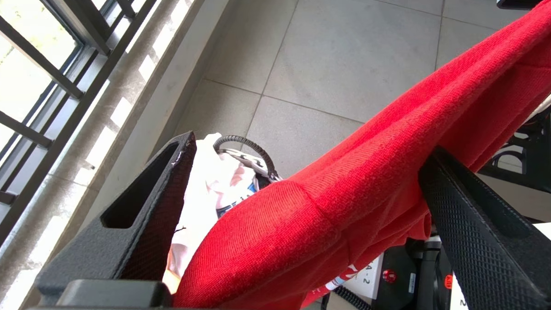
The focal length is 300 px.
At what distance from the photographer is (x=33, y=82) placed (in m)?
0.647

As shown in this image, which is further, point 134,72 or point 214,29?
point 214,29

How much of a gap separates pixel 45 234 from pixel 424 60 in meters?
1.331

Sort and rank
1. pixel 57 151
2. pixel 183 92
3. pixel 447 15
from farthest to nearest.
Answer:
1. pixel 447 15
2. pixel 183 92
3. pixel 57 151

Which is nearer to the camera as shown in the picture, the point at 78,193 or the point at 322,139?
the point at 78,193

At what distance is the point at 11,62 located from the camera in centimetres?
59.4

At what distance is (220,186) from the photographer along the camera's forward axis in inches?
24.25

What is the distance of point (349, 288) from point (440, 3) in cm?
128.1

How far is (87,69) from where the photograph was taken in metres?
0.728

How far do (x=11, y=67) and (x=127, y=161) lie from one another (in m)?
0.303

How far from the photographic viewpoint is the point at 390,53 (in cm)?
118.6

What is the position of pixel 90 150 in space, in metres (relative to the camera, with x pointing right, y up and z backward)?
(-0.446, 0.011, -0.722)

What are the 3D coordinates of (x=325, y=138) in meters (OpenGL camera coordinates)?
(0.175, 0.056, -1.049)

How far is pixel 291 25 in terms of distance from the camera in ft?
4.061

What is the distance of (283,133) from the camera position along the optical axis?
1063 millimetres

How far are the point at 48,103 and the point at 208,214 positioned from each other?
45.3 centimetres

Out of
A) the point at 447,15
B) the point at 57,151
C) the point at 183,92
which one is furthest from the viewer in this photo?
the point at 447,15

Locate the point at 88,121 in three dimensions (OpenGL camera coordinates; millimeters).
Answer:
(-470, 84, -752)

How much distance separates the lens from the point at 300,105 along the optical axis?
3.597ft

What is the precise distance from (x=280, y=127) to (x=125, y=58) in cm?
52.2

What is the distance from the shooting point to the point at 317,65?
1163 mm

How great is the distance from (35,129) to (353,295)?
758 millimetres

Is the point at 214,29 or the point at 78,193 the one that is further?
the point at 214,29
